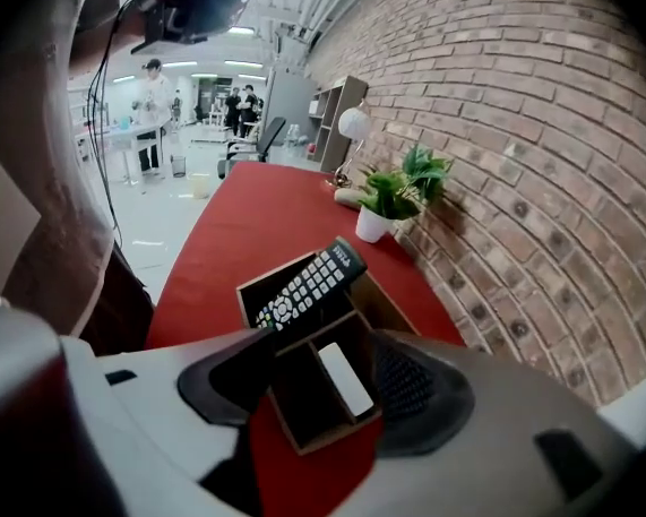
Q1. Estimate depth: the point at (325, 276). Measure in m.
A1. Somewhere near 0.178 m.

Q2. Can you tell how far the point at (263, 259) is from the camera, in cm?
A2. Around 33.7 cm.

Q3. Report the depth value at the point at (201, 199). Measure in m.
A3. It's about 1.547 m away.

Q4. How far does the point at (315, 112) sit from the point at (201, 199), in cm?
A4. Looks like 145.0 cm.

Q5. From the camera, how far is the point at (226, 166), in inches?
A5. Somewhere near 48.5 in.

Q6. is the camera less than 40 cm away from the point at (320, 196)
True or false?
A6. false

